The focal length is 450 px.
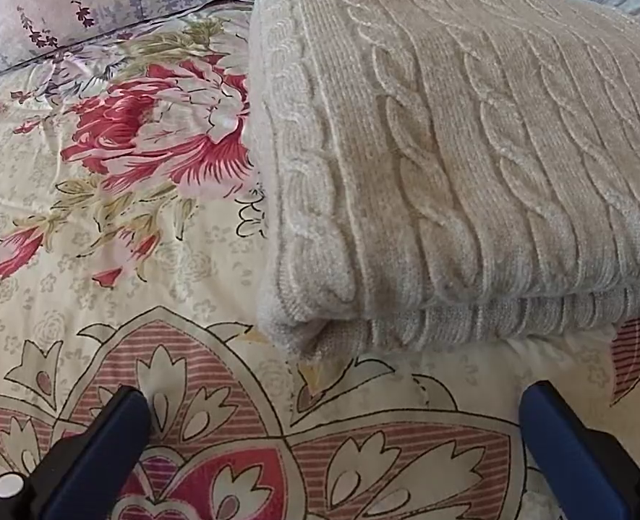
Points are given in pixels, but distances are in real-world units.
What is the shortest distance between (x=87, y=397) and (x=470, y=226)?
113 mm

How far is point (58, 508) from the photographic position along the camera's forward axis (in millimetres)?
61

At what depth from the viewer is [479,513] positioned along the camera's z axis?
9.0cm

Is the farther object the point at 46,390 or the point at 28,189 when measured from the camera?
the point at 28,189

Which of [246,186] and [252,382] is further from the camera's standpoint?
[246,186]

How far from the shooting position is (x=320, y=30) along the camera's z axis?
12.7 centimetres

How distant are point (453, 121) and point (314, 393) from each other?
0.264 ft

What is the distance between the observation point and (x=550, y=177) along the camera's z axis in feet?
0.33

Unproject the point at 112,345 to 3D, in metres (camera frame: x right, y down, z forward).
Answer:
(-0.063, 0.026, 0.123)

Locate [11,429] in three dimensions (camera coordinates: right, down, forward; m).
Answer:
(-0.097, 0.052, 0.106)

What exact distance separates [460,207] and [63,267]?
0.13 meters

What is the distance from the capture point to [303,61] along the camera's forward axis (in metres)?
0.12

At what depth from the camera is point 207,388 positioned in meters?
0.11

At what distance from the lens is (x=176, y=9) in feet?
0.86

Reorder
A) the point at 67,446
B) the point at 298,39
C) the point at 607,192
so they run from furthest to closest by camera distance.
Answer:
the point at 298,39 > the point at 607,192 > the point at 67,446

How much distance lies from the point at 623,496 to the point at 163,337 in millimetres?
122

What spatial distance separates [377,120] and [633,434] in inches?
4.47

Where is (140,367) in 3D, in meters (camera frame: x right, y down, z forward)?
(-0.052, 0.031, 0.118)

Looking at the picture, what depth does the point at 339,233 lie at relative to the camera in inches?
3.48

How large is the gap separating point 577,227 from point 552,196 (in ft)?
0.03

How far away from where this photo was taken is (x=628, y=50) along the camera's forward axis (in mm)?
137

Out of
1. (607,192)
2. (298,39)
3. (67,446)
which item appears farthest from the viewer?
(298,39)
